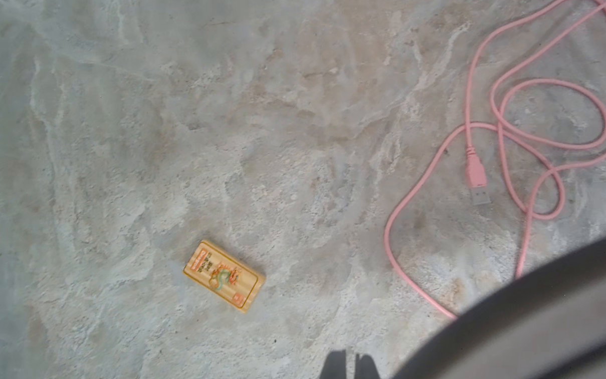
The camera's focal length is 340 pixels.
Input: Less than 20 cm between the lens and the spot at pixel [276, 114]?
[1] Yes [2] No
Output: 2
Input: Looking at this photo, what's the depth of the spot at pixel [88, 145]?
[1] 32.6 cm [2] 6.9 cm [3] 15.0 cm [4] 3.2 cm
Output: 1
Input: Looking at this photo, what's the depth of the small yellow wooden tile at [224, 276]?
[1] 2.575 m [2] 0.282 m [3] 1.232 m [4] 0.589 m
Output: 2
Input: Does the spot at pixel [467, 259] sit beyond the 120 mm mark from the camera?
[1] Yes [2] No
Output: 1
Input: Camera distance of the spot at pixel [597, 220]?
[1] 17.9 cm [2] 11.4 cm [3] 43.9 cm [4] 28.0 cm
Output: 4
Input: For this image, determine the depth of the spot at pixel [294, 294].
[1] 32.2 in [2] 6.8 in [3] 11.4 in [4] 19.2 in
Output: 3
